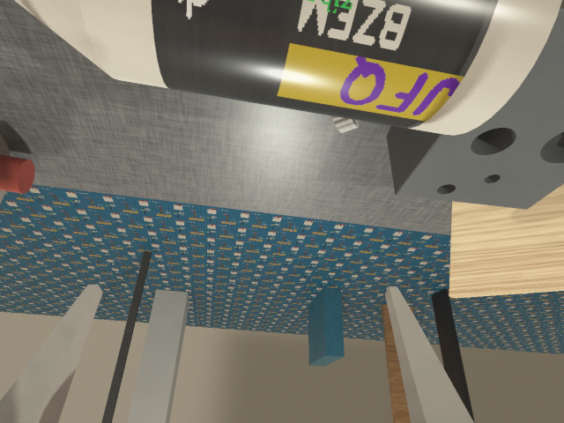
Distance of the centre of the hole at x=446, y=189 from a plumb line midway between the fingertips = 9.0 cm
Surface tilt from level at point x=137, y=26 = 6 deg
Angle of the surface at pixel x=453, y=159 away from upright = 90 deg
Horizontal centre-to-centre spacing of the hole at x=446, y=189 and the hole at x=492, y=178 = 1.9 cm
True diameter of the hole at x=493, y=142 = 1.6 cm
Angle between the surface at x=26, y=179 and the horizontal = 90 deg
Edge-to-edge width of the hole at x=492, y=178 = 0.7 cm
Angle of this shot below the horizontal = 31 deg
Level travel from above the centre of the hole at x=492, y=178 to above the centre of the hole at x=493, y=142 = 2.6 cm
